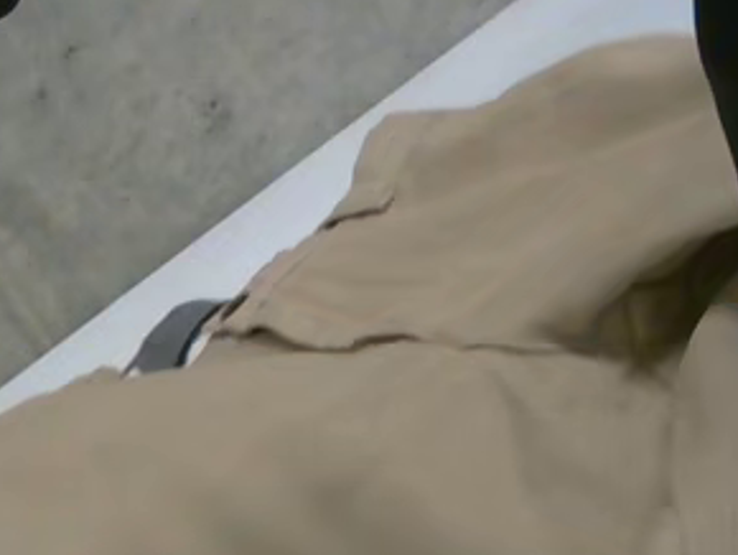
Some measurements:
depth from camera for pixel (123, 128)
A. 1061 mm
B. 727 mm
C. 1548 mm
B.
Tell me the distance from the viewpoint to pixel (41, 301).
A. 5660 mm
B. 701 mm
C. 2821 mm
D. 1406 mm
B.
Any idea how far pixel (41, 301) is from pixel (123, 128)?
A. 141 mm
B. 65 mm
C. 30 mm
D. 14 mm
A.
the depth at pixel (235, 52)?
A. 1389 mm
B. 2494 mm
C. 431 mm
D. 774 mm
D.
Distance of pixel (110, 286) from the lens?
A. 730 mm
B. 210 mm
C. 482 mm
D. 318 mm
A.
Pixel (367, 80) is how far from the camera?
A. 1811 mm
B. 846 mm
B.
